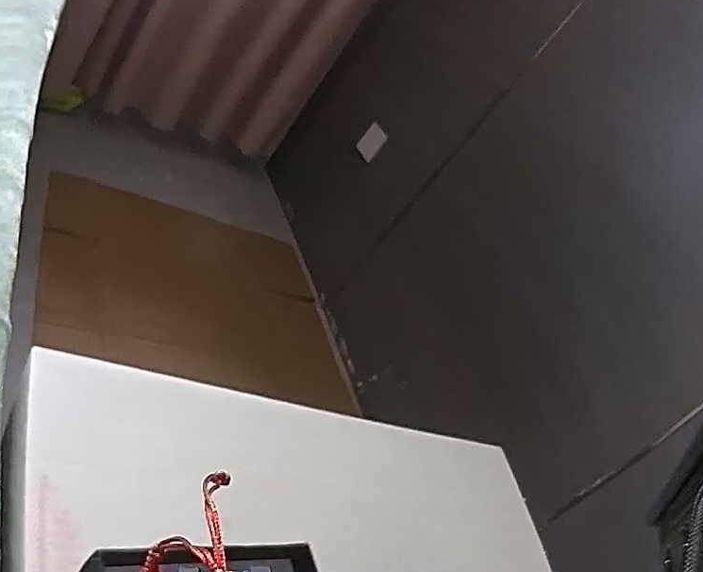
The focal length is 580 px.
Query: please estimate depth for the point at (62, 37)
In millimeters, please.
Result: 1265 millimeters
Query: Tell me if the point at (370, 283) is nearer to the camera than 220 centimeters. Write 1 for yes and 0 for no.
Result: 1
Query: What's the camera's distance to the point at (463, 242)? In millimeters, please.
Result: 1170 millimeters
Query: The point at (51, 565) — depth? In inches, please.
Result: 8.2 inches
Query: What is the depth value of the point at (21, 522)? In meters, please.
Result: 0.217 meters
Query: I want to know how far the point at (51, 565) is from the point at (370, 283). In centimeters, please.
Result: 116.6 centimeters
